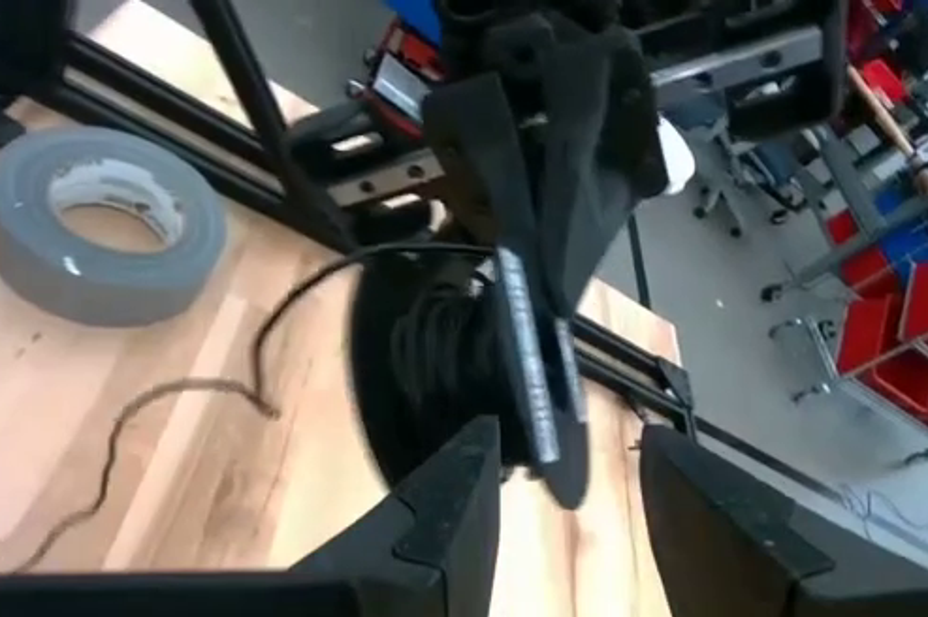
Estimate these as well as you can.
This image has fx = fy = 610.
Prompt: need to line up on the wide grey tape roll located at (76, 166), how much each way
[1] left by 30.3 centimeters and down by 2.4 centimeters
[2] right by 30.3 centimeters and up by 2.4 centimeters
[3] right by 30.3 centimeters and down by 2.4 centimeters
[4] left by 30.3 centimeters and up by 2.4 centimeters
Response: [4]

Prompt: how far away is the wide grey tape roll from the camera in this shot
[1] 39.9 centimeters
[2] 71.9 centimeters
Response: [1]

